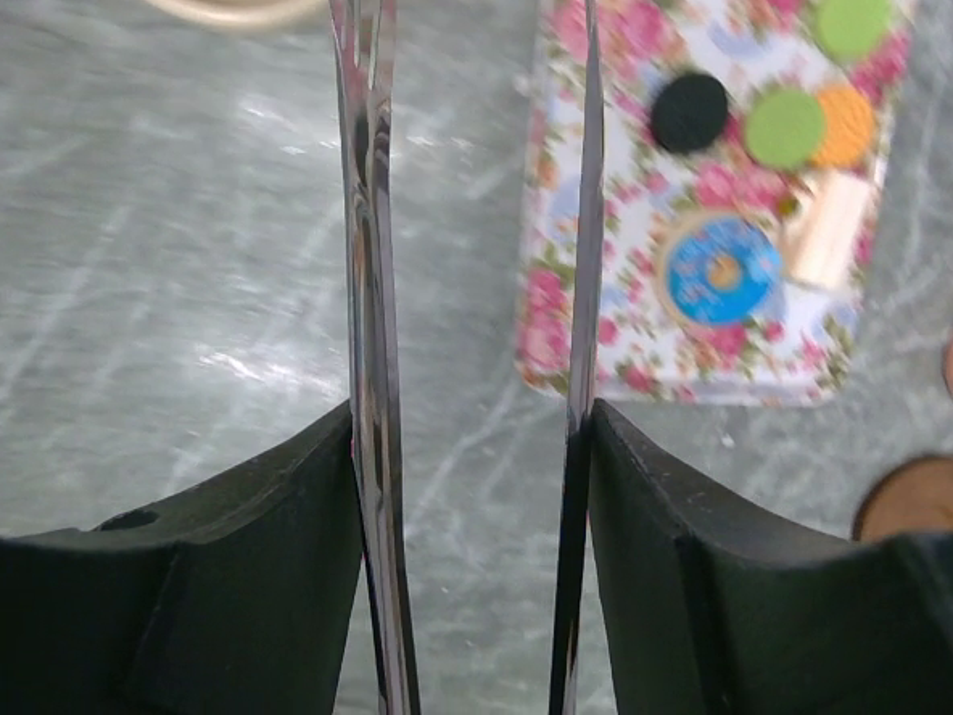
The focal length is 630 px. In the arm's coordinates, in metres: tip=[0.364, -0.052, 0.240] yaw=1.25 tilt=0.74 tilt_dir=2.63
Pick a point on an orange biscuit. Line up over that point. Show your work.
Orange biscuit: at (850, 118)
Going straight down, the gripper lands at: (435, 301)
Offset right in the image ≈ 0.242 m
Offset up in the image ≈ 0.109 m
Image right, in the arm's axes = (cos(yaw), sin(yaw)) = (cos(1.25), sin(1.25)) = (0.315, 0.949)
Image up, in the arm's axes = (-sin(yaw), cos(yaw)) = (-0.949, 0.315)
Move = offset right × image right + offset up × image up = 0.242 × (0.315, 0.949) + 0.109 × (-0.949, 0.315) = (-0.027, 0.264) m
Goal = tip + move = (0.364, -0.052) + (-0.027, 0.264) = (0.337, 0.212) m
Distance to move = √((-0.027)² + 0.264²) = 0.265 m
Lined up before moving (within 0.02 m)? 0.265 ≥ 0.02, so no
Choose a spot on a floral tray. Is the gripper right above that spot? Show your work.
Floral tray: at (681, 5)
Going straight down, the gripper lands at: (435, 301)
Offset right in the image ≈ 0.138 m
Offset up in the image ≈ 0.167 m
Image right, in the arm's axes = (cos(yaw), sin(yaw)) = (cos(1.25), sin(1.25)) = (0.315, 0.949)
Image up, in the arm's axes = (-sin(yaw), cos(yaw)) = (-0.949, 0.315)
Move = offset right × image right + offset up × image up = 0.138 × (0.315, 0.949) + 0.167 × (-0.949, 0.315) = (-0.115, 0.184) m
Goal = tip + move = (0.364, -0.052) + (-0.115, 0.184) = (0.249, 0.132) m
Distance to move = √((-0.115)² + 0.184²) = 0.217 m
Lined up (within 0.02 m)? 0.217 ≥ 0.02, so no
